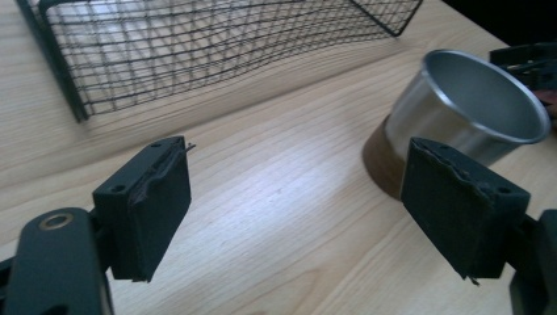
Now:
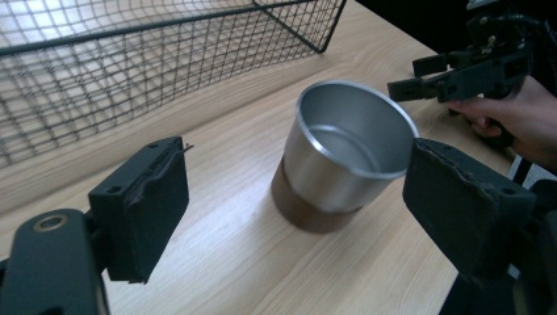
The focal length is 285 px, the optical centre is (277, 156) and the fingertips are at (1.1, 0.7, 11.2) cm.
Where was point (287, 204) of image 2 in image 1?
[384, 170]
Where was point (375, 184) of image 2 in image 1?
[496, 146]
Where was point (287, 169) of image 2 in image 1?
[390, 134]
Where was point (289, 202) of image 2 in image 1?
[388, 168]
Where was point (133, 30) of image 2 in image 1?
out of view
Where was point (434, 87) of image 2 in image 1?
[524, 74]
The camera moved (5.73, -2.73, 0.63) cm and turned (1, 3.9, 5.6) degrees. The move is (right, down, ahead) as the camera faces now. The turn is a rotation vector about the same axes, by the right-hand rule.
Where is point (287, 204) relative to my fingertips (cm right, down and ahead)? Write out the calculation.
In image 1: (384, 170)
Lens distortion: small
Without the rotation = (384, 170) rotated by (-1, -3.9, -5.6) degrees = (364, 165)
Shift in x = 364 - 287 = 77 px
Pixels from centre = 364 - 277 = 87 px
Depth = (focal length * move right - pixels from centre * move ahead) / shift = (285 * 5.73 - 87 * 0.63) / 77 = (1633.05 - 54.81) / 77 = 1578.24 / 77 = 20.5 cm
Right of the camera = (x - centre x) * depth / focal length = (287 - 277) * 20.5 / 285 = 0.7 cm
Down from the camera = (y - centre y) * depth / focal length = (204 - 156) * 20.5 / 285 = 3.5 cm
From the fingertips = (right, down, depth) - fingertips = (0.7, 3.5, 20.5) - (1.1, 0.7, 11.2) = (-0.4, 2.8, 9.3) cm
Would the fingertips close on that exact spot? no
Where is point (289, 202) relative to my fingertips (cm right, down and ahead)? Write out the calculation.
In image 1: (388, 168)
Lens distortion: small
Without the rotation = (388, 168) rotated by (-1, -3.9, -5.6) degrees = (367, 163)
Shift in x = 367 - 289 = 78 px
Pixels from centre = 367 - 277 = 90 px
Depth = (focal length * move right - pixels from centre * move ahead) / shift = (285 * 5.73 - 90 * 0.63) / 78 = (1633.05 - 56.7) / 78 = 1576.35 / 78 = 20.2 cm
Right of the camera = (x - centre x) * depth / focal length = (289 - 277) * 20.2 / 285 = 0.9 cm
Down from the camera = (y - centre y) * depth / focal length = (202 - 156) * 20.2 / 285 = 3.3 cm
From the fingertips = (right, down, depth) - fingertips = (0.9, 3.3, 20.2) - (1.1, 0.7, 11.2) = (-0.2, 2.6, 9.0) cm
Would the fingertips close on that exact spot? no
